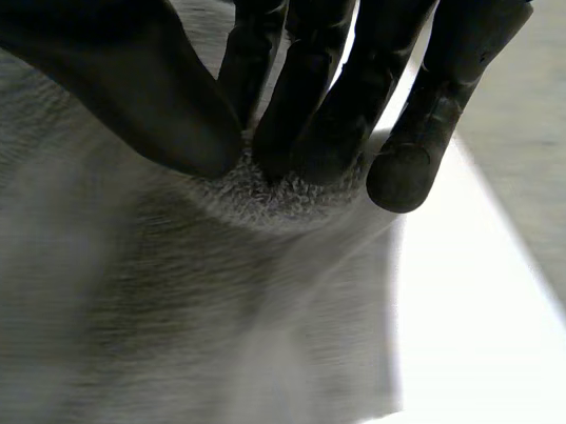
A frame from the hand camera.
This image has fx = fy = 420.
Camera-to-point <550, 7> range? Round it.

64 centimeters

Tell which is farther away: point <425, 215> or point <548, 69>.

point <548, 69>

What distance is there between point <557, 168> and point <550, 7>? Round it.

26 centimeters

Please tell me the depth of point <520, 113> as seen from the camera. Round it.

65 centimeters

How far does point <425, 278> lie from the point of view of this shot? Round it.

42 centimeters

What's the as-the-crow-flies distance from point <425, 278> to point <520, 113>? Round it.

39 centimeters

